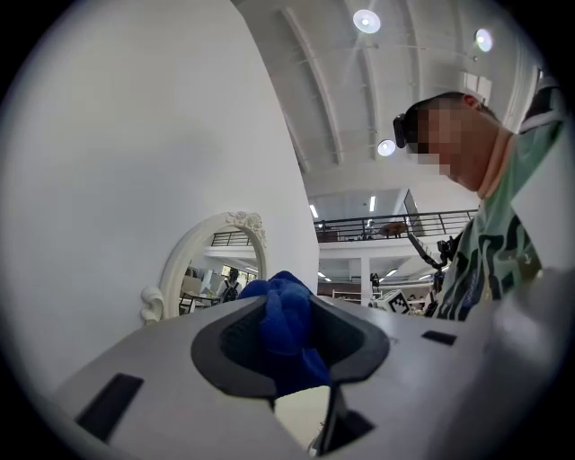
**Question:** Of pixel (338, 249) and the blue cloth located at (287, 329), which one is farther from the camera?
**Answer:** pixel (338, 249)

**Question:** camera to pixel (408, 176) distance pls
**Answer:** about 460.9 cm

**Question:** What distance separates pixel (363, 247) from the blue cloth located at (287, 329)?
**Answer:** about 430.0 cm

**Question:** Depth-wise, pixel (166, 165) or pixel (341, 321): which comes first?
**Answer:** pixel (341, 321)

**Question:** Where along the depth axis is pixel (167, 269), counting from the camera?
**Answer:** about 30.6 cm

